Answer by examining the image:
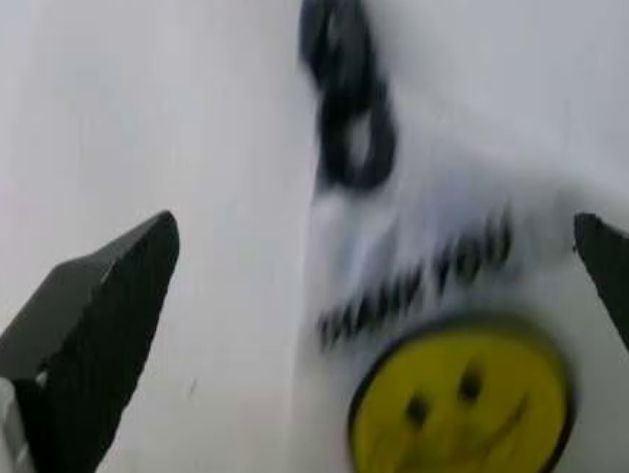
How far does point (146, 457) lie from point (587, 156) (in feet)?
1.49

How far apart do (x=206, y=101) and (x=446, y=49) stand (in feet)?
0.65

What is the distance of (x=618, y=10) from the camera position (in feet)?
0.88

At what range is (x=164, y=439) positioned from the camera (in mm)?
480

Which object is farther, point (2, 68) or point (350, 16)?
point (2, 68)

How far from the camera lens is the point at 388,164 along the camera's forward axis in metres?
0.33

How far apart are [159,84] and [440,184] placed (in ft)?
0.83

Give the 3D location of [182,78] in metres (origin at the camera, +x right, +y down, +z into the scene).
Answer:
(-0.112, -0.101, 0.401)

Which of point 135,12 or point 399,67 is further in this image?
point 135,12

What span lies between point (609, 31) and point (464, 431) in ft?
0.70

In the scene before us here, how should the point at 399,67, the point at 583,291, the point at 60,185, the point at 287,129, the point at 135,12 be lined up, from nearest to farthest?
the point at 583,291 < the point at 399,67 < the point at 287,129 < the point at 135,12 < the point at 60,185

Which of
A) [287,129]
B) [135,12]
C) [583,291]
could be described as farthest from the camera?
[135,12]

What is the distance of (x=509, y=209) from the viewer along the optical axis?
0.988ft

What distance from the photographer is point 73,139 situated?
465 mm

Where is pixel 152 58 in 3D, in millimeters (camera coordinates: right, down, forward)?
(-141, -117, 411)

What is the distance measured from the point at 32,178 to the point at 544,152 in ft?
1.60

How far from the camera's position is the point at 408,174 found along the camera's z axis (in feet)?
1.05

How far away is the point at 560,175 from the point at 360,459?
202mm

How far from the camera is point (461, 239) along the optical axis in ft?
1.02

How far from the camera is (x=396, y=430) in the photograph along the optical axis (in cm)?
33.7

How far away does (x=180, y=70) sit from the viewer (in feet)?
1.32

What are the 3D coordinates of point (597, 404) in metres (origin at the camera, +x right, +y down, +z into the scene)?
(0.184, 0.081, 0.300)

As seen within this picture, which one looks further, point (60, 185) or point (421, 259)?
point (60, 185)
